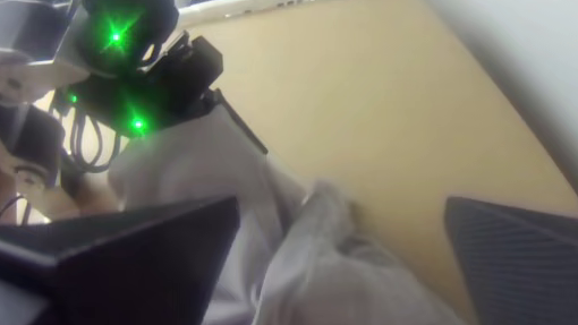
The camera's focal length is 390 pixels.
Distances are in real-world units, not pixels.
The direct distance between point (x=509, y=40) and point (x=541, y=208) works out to 18.1 inches.
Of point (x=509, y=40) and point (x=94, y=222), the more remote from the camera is point (x=509, y=40).
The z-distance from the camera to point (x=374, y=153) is 19.9 inches.
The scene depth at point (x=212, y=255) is 4.2 inches.
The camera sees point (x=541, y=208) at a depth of 17.9 inches.
